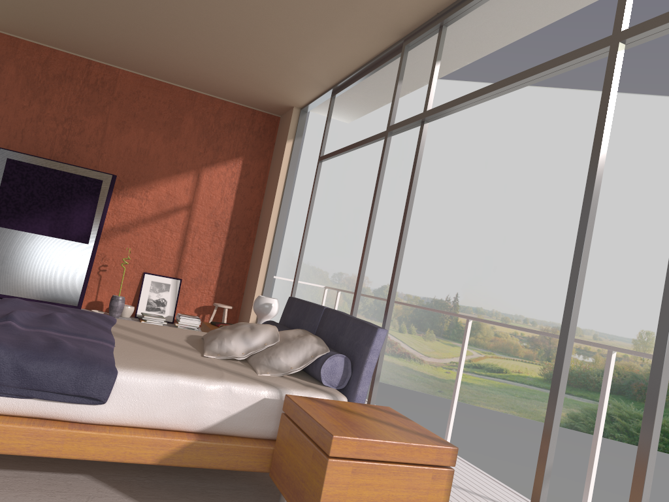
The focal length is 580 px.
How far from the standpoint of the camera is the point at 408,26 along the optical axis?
14.5 ft

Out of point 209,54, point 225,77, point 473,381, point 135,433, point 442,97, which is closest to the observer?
point 135,433

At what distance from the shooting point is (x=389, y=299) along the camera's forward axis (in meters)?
4.04

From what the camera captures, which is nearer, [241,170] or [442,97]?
[241,170]

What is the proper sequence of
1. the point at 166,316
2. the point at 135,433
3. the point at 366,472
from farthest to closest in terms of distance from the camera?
the point at 166,316
the point at 135,433
the point at 366,472

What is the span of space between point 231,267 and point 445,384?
16.9 metres

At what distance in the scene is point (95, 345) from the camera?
9.49ft

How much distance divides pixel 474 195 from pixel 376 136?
62.4ft

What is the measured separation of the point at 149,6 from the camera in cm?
500

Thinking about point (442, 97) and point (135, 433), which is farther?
point (442, 97)

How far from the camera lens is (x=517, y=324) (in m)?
22.0

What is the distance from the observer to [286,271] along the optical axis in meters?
25.2

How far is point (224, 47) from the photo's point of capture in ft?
18.4

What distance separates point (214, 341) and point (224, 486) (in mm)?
868

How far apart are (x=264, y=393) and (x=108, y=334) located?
1150mm

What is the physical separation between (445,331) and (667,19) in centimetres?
2117

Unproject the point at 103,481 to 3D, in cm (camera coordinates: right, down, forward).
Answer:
(-108, 108, 272)

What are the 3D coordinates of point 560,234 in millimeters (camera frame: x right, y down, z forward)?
(8578, -607, 21954)

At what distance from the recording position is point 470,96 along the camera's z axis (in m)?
3.52

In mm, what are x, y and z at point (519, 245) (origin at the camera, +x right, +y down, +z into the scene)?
(7123, -214, 22361)

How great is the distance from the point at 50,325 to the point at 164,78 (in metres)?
4.66

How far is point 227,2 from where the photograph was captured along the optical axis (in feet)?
15.2

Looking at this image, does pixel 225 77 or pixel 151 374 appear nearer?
pixel 151 374
